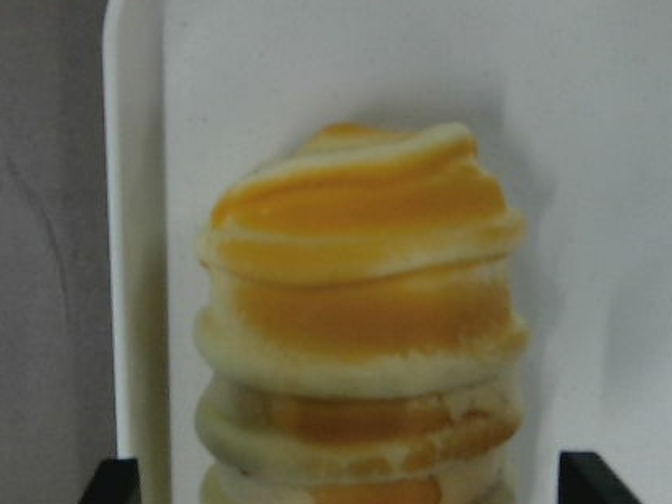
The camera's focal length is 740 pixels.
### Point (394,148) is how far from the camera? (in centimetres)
It's roughly 13.4 centimetres from the lens.

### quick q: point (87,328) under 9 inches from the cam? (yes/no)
yes

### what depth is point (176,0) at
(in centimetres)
Roughly 14.9 centimetres.

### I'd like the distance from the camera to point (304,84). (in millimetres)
The depth is 157 millimetres.

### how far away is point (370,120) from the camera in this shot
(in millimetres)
I'd estimate 161 millimetres.

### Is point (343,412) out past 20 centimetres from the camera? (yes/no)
no

